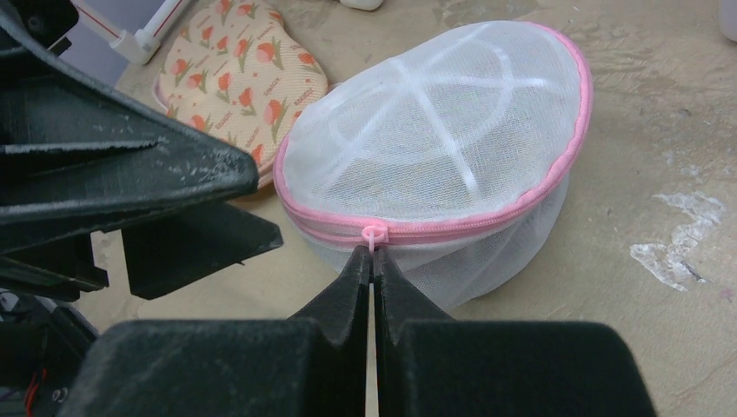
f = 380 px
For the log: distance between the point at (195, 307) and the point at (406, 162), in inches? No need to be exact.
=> Around 11 in.
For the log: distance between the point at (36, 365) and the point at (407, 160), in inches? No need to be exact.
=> Around 19 in.
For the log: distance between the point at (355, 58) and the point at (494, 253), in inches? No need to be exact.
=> Around 11 in.
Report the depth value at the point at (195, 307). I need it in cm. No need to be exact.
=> About 35 cm.
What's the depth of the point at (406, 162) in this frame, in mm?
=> The camera is 155 mm from the point at (406, 162).
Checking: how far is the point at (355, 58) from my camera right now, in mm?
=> Maybe 384 mm.
